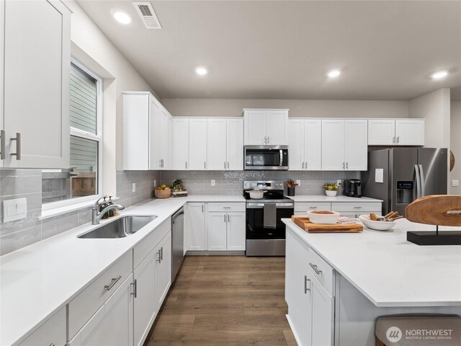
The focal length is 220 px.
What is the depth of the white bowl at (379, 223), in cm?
161.0
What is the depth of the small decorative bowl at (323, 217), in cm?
163.0
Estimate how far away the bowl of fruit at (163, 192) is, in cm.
358.8
